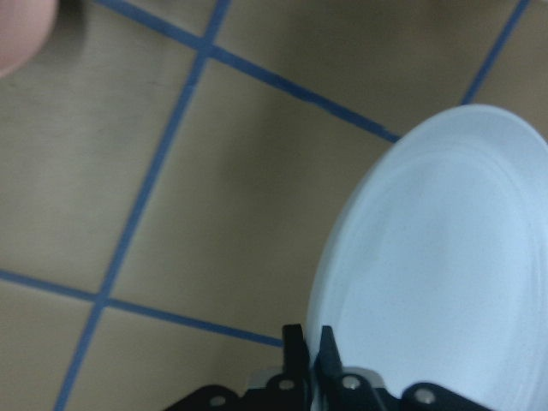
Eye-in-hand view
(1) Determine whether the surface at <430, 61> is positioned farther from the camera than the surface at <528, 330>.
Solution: yes
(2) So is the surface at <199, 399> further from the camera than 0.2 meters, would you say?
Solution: no
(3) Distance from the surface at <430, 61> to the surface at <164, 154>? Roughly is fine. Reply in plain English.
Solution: That's roughly 0.25 meters.
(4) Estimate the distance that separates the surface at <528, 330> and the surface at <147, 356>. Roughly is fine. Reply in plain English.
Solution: Around 0.32 meters, point to point.
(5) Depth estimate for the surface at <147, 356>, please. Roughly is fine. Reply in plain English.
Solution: It's about 0.38 meters away.
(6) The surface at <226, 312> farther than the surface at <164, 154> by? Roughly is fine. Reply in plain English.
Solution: 0.06 meters.
